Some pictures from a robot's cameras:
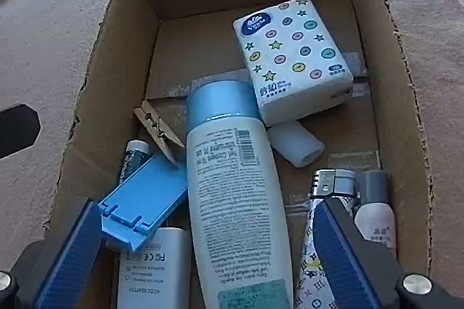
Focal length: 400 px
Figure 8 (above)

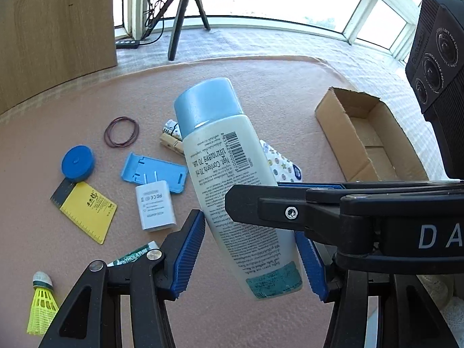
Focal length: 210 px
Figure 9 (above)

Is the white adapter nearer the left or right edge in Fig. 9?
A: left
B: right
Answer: A
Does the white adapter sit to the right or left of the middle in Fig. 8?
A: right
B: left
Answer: B
